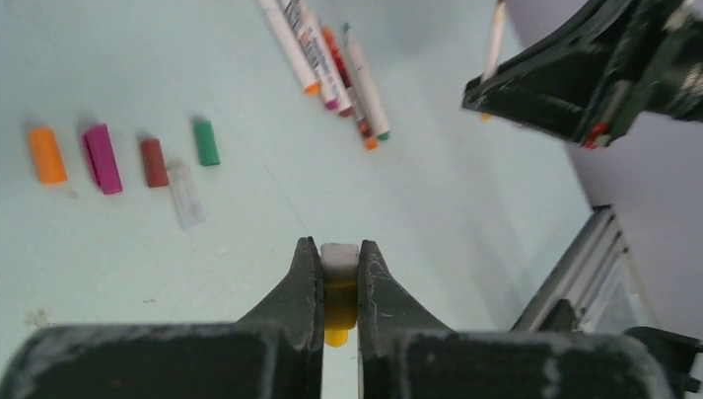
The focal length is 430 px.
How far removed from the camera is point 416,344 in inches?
1.58

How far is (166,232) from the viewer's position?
0.27 m

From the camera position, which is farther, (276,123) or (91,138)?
(276,123)

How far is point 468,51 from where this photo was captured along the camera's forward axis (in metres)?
0.50

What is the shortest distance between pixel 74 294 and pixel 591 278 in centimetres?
59.7

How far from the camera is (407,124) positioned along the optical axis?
1.383 feet

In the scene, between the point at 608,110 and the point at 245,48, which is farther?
the point at 245,48

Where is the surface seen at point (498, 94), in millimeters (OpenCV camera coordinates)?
(102, -73, 294)

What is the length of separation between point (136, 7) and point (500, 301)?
433mm

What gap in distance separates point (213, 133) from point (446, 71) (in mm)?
284

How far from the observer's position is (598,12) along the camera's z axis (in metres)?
0.25

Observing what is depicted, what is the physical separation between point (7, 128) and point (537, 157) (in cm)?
54.6

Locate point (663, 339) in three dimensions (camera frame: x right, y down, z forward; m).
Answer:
(0.291, 0.130, 0.393)

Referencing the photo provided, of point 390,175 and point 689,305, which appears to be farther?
point 689,305

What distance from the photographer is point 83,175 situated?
25.1cm

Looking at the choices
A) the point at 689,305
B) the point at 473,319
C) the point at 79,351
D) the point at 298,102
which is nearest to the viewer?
the point at 79,351

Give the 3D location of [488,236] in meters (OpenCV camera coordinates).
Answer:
(0.152, 0.041, 0.471)

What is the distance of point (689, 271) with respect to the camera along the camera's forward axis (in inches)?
24.49

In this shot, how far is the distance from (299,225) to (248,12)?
0.570 feet

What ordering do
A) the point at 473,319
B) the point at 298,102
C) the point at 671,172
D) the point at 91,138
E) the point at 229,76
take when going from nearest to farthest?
the point at 91,138, the point at 229,76, the point at 298,102, the point at 473,319, the point at 671,172

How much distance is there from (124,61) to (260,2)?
11.9 cm

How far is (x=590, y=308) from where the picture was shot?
0.56 m

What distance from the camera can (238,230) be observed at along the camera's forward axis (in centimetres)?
30.3
